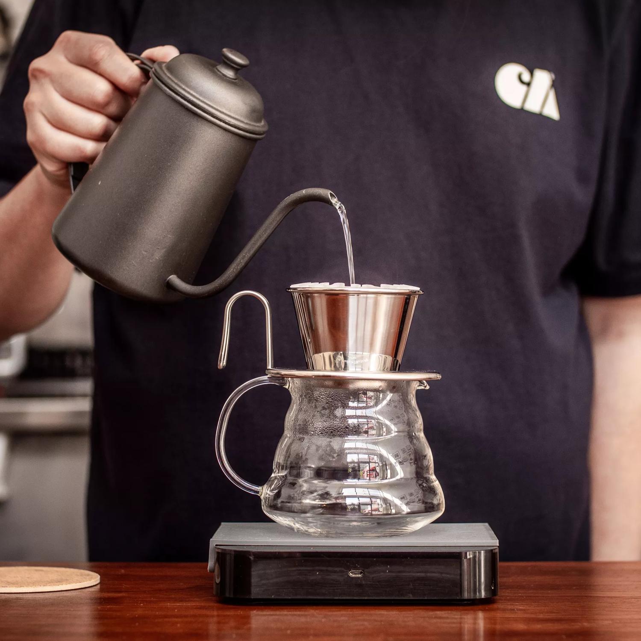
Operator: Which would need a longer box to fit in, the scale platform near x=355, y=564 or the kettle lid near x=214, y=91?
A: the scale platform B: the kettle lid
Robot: A
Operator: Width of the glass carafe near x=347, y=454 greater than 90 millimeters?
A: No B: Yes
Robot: B
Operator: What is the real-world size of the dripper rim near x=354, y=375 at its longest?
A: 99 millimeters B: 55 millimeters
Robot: A
